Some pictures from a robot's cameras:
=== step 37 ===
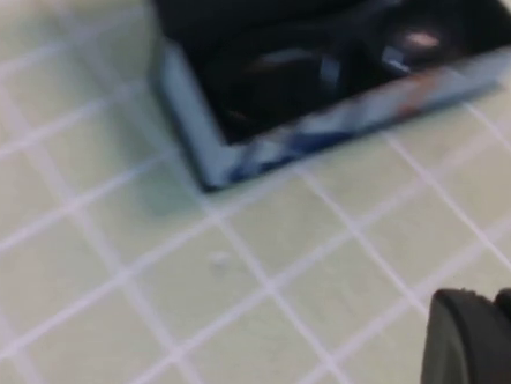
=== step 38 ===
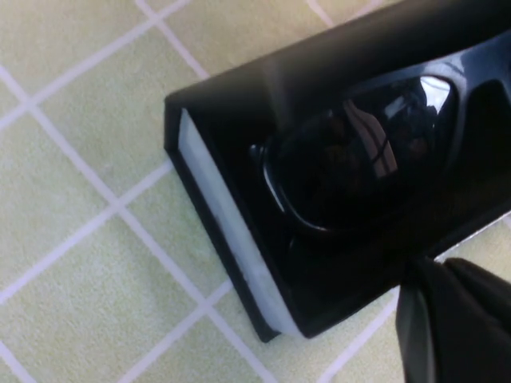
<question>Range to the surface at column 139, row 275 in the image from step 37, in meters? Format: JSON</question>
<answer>{"answer_m": 0.296}</answer>
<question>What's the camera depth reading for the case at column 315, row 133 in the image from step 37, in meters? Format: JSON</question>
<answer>{"answer_m": 0.323}</answer>
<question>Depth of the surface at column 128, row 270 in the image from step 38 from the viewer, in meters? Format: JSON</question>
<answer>{"answer_m": 0.153}</answer>
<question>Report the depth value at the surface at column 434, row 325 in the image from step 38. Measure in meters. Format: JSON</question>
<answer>{"answer_m": 0.083}</answer>
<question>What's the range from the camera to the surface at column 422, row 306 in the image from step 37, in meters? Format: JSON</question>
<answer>{"answer_m": 0.314}</answer>
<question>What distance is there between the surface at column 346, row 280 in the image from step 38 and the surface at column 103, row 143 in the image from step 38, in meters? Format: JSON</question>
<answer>{"answer_m": 0.091}</answer>
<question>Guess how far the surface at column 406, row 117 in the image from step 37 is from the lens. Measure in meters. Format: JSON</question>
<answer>{"answer_m": 0.358}</answer>
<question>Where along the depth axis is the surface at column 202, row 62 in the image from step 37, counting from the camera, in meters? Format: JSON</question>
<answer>{"answer_m": 0.311}</answer>
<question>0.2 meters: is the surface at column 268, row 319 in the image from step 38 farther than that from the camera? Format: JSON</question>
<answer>{"answer": false}</answer>
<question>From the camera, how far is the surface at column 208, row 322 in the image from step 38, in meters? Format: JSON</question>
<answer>{"answer_m": 0.154}</answer>
